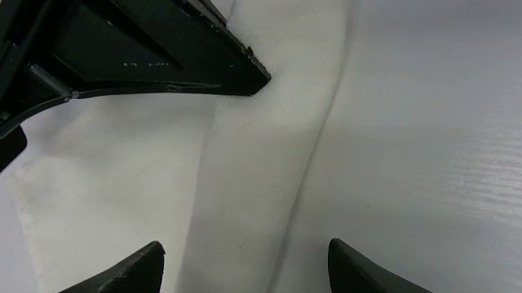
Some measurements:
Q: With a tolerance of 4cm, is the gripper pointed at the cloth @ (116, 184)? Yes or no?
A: No.
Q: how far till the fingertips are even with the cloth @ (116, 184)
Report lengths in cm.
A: ~7.0cm.
